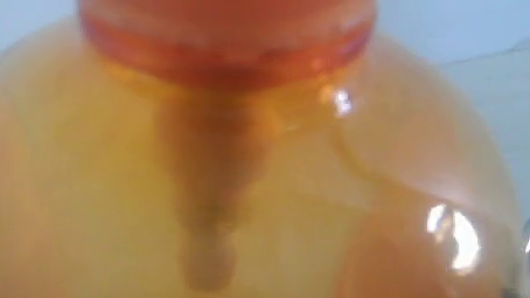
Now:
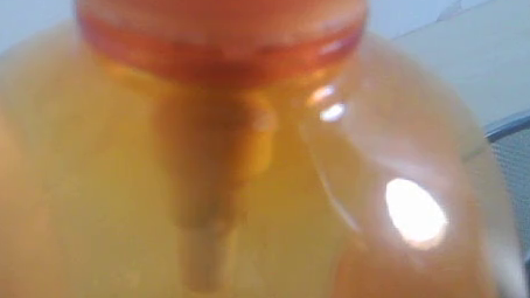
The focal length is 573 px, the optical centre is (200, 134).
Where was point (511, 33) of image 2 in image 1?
out of view
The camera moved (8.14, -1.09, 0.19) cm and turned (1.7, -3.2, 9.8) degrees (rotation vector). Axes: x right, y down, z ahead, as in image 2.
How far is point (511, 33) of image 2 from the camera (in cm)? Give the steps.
Same point in image 1: out of view, so can't triangulate
Depth ≈ 42.7 cm
